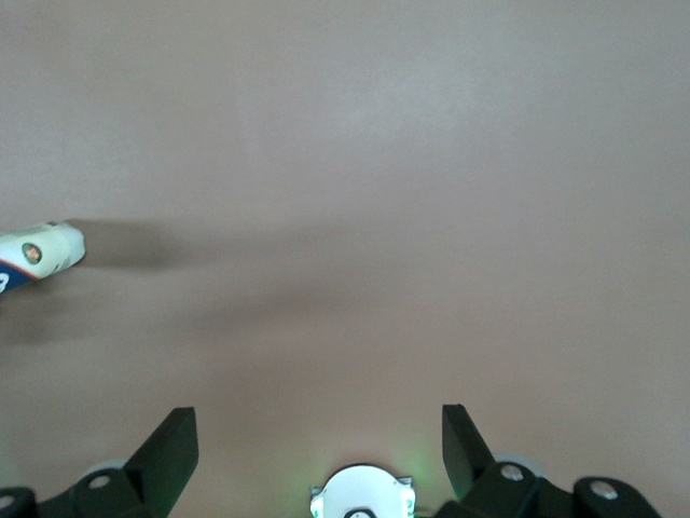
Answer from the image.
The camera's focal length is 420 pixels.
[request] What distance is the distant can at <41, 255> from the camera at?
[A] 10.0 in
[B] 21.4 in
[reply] B
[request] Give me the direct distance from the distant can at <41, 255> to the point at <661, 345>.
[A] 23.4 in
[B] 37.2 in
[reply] B
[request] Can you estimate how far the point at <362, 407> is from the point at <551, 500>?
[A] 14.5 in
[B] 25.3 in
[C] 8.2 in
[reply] B
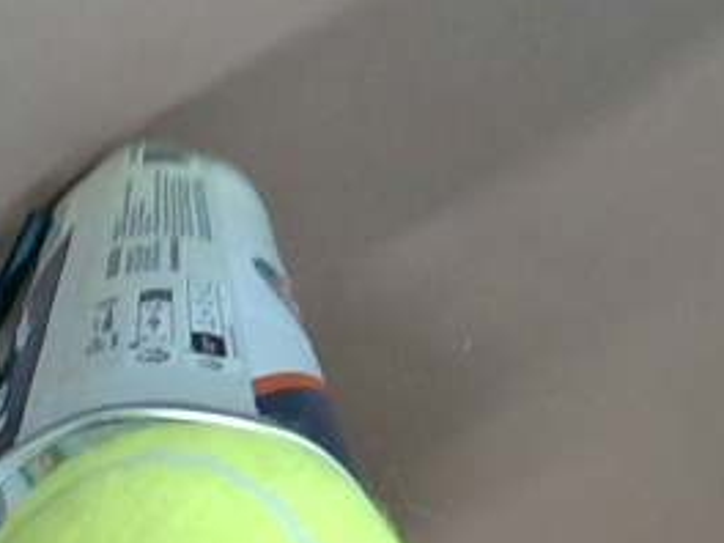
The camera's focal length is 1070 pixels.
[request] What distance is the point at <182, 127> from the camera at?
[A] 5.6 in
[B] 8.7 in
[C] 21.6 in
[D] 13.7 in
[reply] D
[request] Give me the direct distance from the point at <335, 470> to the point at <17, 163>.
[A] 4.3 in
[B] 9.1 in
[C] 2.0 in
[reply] B
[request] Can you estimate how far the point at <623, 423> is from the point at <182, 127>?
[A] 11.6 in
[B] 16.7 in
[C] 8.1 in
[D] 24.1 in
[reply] C
